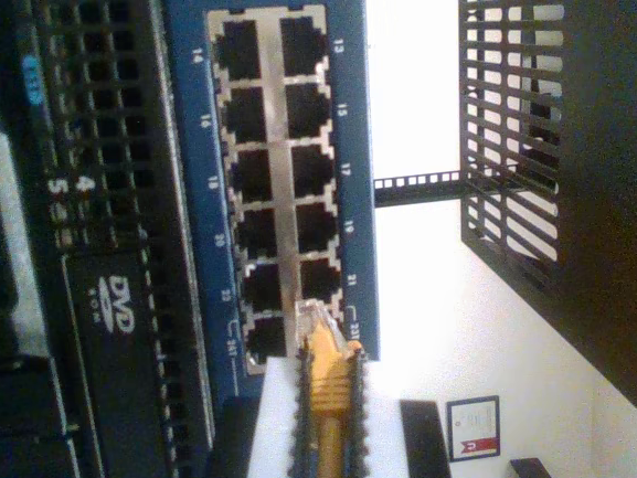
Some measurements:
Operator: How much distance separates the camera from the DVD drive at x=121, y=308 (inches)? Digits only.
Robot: 5.9
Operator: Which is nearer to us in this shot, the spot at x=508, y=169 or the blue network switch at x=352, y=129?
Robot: blue network switch at x=352, y=129
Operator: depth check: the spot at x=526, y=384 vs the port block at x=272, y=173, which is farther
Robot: spot at x=526, y=384
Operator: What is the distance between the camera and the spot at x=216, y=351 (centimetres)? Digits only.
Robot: 16.7
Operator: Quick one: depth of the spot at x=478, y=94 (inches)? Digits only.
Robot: 21.0
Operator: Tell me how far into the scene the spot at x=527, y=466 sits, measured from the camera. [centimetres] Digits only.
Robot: 304.5
